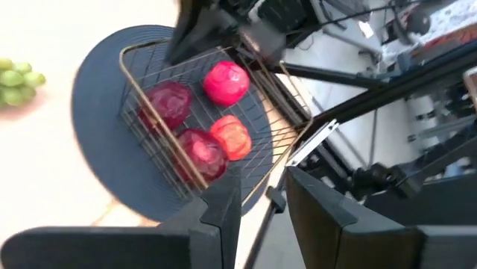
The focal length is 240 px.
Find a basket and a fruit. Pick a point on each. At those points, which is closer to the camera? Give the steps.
Basket: at (273, 134), depth ≈ 55.6 cm
Fruit: at (227, 81), depth ≈ 42.5 cm
Compare the depths: 42.5 < 55.6
Closer to the camera: fruit
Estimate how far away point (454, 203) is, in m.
1.737
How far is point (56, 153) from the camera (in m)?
0.288
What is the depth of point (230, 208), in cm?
7.4
